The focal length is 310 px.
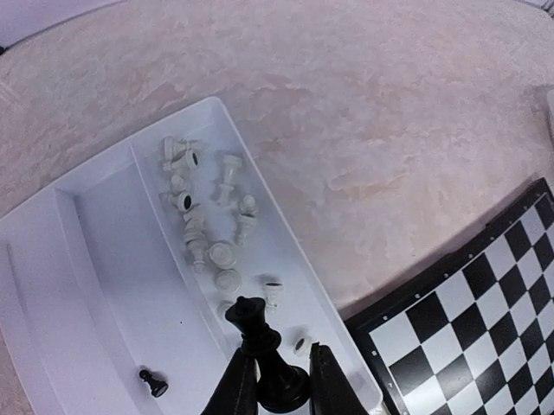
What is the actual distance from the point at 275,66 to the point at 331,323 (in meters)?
0.244

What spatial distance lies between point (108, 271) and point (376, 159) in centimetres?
25.2

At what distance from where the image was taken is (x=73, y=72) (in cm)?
28.2

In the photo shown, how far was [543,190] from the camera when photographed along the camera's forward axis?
0.246m

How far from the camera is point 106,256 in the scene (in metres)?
0.229

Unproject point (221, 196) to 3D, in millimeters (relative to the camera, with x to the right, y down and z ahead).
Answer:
(-46, -9, 246)

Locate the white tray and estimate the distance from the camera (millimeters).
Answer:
[95,285], 222 millimeters

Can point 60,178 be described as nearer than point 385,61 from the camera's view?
Yes

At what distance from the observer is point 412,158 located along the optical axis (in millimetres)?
264

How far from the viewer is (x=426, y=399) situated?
0.192 m

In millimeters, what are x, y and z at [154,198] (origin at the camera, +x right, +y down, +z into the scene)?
(-103, -8, 243)

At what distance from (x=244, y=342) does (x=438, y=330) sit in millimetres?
192

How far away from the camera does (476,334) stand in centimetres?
20.6

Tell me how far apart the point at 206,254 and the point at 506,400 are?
30.8cm

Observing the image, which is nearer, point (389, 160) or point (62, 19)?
point (389, 160)

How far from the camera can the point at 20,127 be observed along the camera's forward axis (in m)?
0.262

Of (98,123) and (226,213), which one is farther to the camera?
(98,123)

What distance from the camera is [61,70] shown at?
28.3cm
